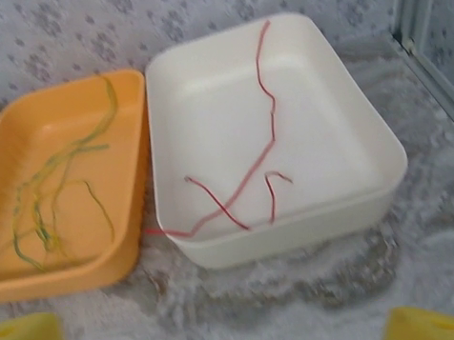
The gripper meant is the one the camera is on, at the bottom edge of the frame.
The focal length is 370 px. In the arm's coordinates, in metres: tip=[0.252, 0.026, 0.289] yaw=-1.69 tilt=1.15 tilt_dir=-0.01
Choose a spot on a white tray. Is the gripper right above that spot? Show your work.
White tray: at (343, 158)
Going straight down, the gripper lands: below the image
Error right in the image ≈ 0.092 m
Error up in the image ≈ 0.290 m
Image right, in the arm's axes = (cos(yaw), sin(yaw)) = (cos(-1.69), sin(-1.69)) = (-0.119, -0.993)
Image up, in the arm's axes = (-sin(yaw), cos(yaw)) = (0.993, -0.119)
Move = error right * image right + error up * image up = 0.092 * (-0.119, -0.993) + 0.290 * (0.993, -0.119) = (0.277, -0.126) m
New position = tip + move = (0.252, 0.026) + (0.277, -0.126) = (0.529, -0.100) m
Length of the move = sqrt(0.277^2 + (-0.126)^2) = 0.304 m
Lined up (within 0.02 m)? 0.304 >= 0.02, so no
